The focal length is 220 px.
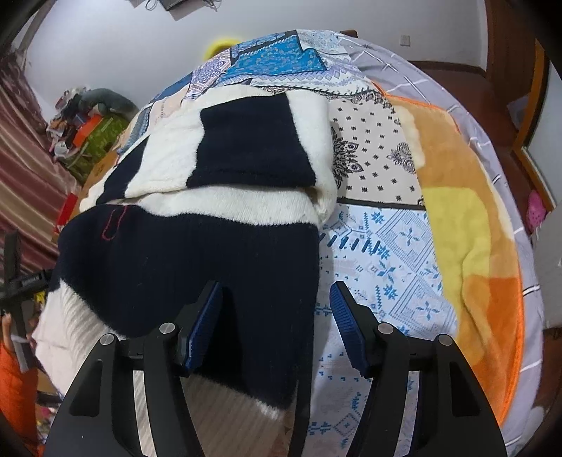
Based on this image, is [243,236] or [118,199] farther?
[118,199]

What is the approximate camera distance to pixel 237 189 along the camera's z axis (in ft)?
0.545

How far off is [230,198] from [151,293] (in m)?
0.089

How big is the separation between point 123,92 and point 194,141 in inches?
70.51

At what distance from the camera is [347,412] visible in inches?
3.15

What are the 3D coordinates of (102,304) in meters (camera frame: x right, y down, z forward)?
(-0.123, 0.051, 0.112)

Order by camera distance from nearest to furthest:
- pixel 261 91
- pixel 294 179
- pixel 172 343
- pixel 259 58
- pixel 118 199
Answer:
pixel 172 343
pixel 294 179
pixel 118 199
pixel 261 91
pixel 259 58

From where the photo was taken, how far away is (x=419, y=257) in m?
0.165

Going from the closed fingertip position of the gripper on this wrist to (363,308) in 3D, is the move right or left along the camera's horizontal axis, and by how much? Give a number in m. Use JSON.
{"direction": "right", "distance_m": 0.038}

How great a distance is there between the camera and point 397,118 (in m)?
0.233

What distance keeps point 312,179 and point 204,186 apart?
8.9 centimetres

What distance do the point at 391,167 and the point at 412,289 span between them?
14.1 centimetres

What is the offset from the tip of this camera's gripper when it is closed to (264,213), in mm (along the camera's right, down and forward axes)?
(-8, -50, 19)

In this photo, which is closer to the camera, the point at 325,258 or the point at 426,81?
the point at 325,258

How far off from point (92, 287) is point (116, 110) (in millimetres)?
1864

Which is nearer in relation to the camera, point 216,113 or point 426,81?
point 216,113

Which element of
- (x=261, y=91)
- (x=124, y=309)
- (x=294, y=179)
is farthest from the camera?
(x=261, y=91)

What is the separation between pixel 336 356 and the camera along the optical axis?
4.17 inches

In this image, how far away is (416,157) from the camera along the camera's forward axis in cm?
21.3

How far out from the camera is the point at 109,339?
0.194 ft

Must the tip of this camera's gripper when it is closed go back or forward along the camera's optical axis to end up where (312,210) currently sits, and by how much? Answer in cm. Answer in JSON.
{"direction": "forward", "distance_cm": 2.2}

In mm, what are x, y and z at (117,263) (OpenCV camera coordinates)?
(-114, 22, 126)

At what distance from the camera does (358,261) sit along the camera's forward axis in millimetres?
162

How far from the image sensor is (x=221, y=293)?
0.355 feet

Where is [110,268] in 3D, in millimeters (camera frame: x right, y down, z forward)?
(-120, 26, 124)

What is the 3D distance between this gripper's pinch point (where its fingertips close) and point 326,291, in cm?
3.6

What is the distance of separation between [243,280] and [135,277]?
75mm
